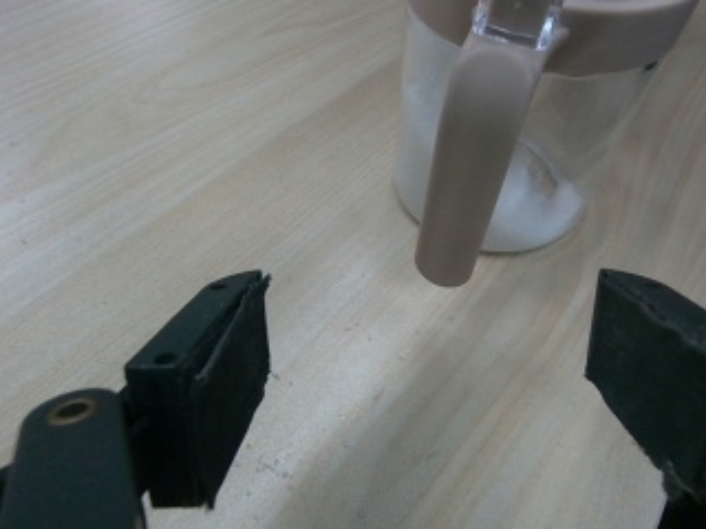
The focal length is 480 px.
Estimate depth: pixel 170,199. I'd estimate 19.3cm.
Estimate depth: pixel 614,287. I'd estimate 8.3cm.
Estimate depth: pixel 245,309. I'd estimate 8.8cm.
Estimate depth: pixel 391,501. I'd estimate 12.7cm.
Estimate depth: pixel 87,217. I'd estimate 18.6cm.
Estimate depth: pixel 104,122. I'd estimate 22.0cm.
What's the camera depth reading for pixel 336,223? 18.7cm from the camera.
